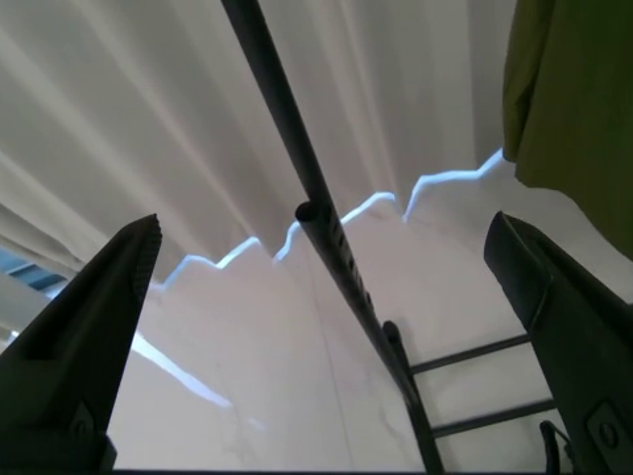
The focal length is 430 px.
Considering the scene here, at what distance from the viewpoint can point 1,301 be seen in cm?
132.7

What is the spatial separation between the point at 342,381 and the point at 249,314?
1.139 feet

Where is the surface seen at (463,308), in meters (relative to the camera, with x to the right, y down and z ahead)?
(0.365, 0.177, 1.091)

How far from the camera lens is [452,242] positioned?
1199 mm

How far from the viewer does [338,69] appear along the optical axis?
0.97 meters

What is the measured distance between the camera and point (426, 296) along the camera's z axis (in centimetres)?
113.7

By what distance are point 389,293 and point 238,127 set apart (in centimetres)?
59.3

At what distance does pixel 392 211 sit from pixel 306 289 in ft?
1.16

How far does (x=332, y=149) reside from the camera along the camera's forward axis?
1163mm

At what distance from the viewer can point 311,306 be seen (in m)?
1.22

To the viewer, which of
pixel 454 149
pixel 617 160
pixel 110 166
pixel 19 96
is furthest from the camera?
pixel 454 149

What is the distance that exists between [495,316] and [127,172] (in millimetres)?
986

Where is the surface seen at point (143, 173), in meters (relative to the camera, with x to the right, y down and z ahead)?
(-0.451, -0.166, 1.082)

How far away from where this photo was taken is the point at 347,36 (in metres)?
0.90

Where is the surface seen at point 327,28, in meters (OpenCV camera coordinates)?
(0.023, -0.437, 0.894)

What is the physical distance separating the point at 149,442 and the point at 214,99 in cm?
91.1

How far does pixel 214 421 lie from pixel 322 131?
809mm

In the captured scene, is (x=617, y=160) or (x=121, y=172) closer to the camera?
(x=617, y=160)

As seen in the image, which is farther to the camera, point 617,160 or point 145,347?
point 145,347

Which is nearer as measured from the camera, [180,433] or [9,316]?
[180,433]

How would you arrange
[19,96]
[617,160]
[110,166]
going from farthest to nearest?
[110,166], [19,96], [617,160]

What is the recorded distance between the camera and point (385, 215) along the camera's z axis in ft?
4.33

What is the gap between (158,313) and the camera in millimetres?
1358
